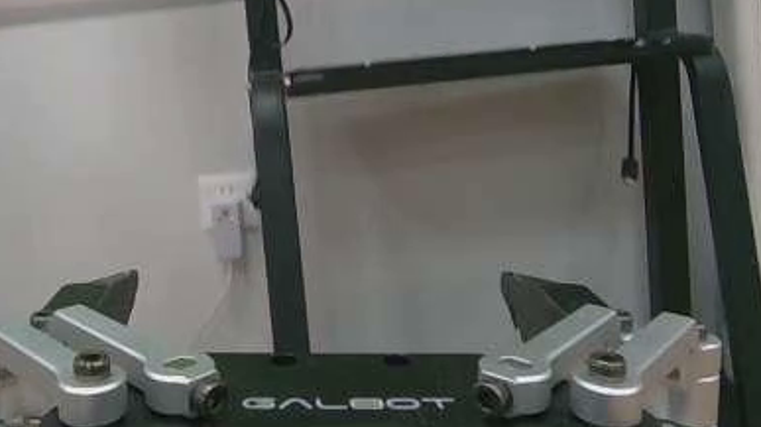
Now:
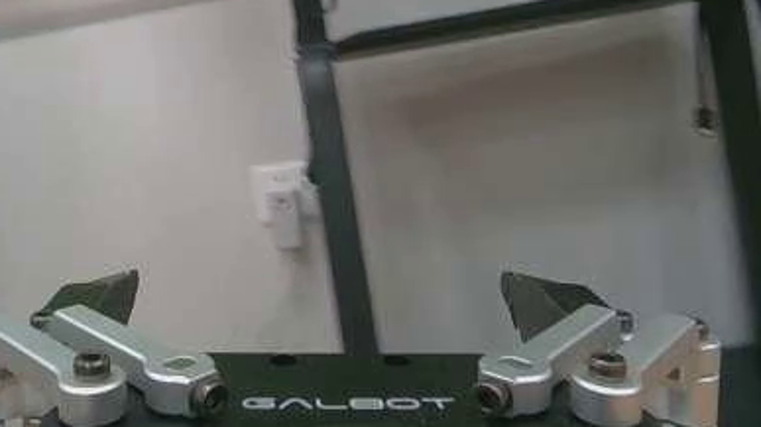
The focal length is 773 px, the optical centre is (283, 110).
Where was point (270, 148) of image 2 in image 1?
[218, 158]
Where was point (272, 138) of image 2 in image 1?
[220, 148]
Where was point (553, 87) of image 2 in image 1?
[493, 119]
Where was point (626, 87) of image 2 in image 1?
[561, 124]
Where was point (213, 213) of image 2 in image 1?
[156, 218]
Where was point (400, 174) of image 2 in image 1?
[341, 192]
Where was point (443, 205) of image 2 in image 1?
[380, 224]
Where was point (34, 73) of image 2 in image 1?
out of view
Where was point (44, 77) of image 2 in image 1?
out of view
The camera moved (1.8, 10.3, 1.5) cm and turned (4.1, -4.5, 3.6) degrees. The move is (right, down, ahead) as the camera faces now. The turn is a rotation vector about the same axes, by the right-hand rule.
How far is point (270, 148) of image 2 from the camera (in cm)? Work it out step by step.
Same point in image 1: (218, 158)
Lens distortion: small
Corrected for the turn = (218, 158) rotated by (-4.1, 4.5, -3.6) degrees = (283, 216)
Parallax in y = 216 − 148 = 68 px
Pixels from centre = 216 − 110 = 106 px
Depth = (focal length × move down − pixels from centre × move ahead) ÷ parallax = (773 × 10.3 − 106 × 1.5) ÷ 68 = (7961.9 − 159) ÷ 68 = 7802.9 ÷ 68 = 114.7 cm
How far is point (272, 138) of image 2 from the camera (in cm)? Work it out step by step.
Same point in image 1: (220, 148)
Lens distortion: small
Corrected for the turn = (220, 148) rotated by (-4.1, 4.5, -3.6) degrees = (285, 206)
Parallax in y = 206 − 138 = 68 px
Pixels from centre = 206 − 110 = 96 px
Depth = (focal length × move down − pixels from centre × move ahead) ÷ parallax = (773 × 10.3 − 96 × 1.5) ÷ 68 = (7961.9 − 144) ÷ 68 = 7817.9 ÷ 68 = 115.0 cm
